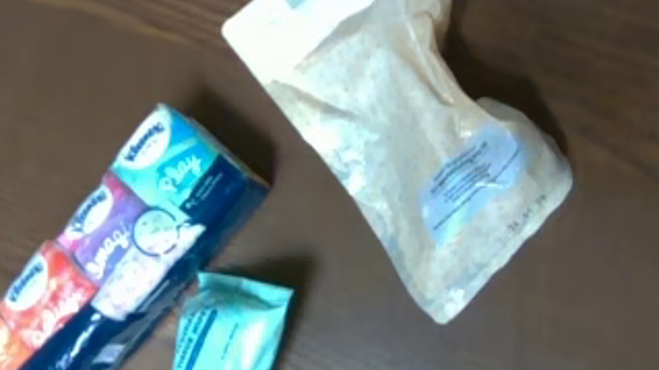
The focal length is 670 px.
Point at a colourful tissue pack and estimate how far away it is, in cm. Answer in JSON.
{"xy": [100, 284], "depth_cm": 38.1}
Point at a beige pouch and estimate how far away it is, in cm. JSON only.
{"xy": [453, 170], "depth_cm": 35.7}
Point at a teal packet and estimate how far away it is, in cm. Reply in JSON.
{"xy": [232, 315], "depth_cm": 37.3}
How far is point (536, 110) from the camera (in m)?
0.402
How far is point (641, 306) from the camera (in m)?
0.372
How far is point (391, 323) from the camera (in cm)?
40.2
